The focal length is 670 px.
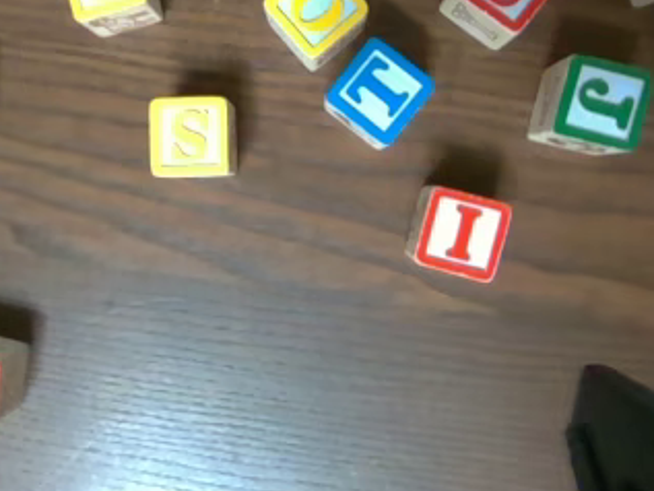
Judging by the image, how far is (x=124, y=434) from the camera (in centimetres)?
29.0

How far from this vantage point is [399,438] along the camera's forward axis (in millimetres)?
291

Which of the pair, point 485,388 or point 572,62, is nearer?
point 572,62

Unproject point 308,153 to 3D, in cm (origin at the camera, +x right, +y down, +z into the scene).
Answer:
(-0.8, -3.9, 28.0)

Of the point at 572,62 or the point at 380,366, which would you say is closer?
the point at 572,62

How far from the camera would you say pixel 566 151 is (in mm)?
282

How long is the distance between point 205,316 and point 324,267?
0.181 ft

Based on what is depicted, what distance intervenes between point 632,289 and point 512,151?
2.89 inches

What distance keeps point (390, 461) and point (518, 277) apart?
9.3 centimetres

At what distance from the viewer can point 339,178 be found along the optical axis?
28.1cm

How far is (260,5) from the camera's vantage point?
274mm

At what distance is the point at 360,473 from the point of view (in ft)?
0.960

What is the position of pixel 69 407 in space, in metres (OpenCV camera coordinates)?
(-0.114, 0.071, 0.289)

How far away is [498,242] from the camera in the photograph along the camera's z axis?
0.255m

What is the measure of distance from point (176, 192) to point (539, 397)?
17.2cm

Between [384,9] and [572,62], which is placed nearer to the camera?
[572,62]

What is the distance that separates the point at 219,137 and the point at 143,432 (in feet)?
0.442

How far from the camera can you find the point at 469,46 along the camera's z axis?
0.277m

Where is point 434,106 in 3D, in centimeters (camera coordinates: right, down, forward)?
(4.3, -5.8, 27.9)

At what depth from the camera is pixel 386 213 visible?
0.283 metres

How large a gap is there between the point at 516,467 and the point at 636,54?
175mm
